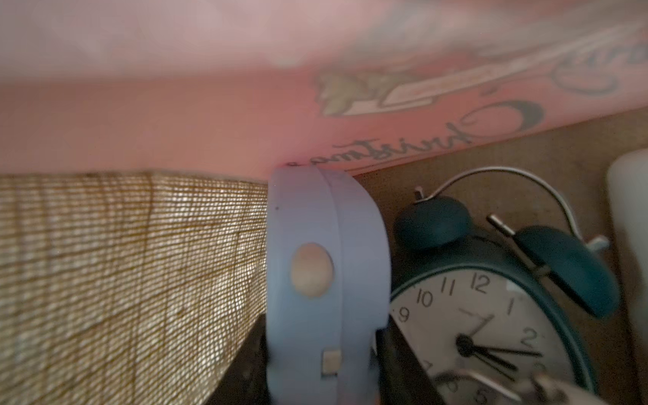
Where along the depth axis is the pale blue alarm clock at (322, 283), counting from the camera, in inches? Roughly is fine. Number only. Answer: 3
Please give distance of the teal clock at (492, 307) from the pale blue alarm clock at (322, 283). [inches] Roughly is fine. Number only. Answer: 3
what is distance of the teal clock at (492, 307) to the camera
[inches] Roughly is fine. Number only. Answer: 4
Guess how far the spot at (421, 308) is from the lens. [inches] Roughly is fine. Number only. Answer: 4
